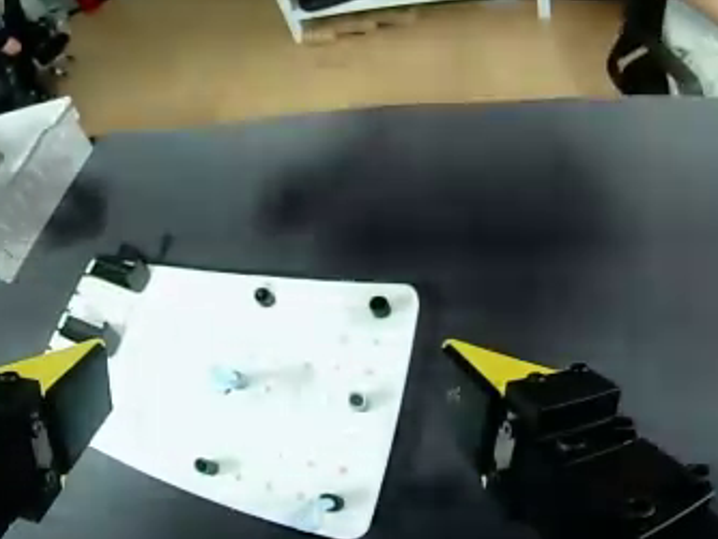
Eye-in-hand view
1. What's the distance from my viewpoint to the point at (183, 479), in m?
0.253 m
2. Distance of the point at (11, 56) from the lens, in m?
1.791 m
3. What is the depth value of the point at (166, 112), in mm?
1891 mm
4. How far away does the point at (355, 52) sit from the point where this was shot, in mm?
1744 mm
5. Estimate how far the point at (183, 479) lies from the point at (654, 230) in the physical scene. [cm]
34.4 cm
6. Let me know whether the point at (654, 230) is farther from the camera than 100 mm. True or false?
true
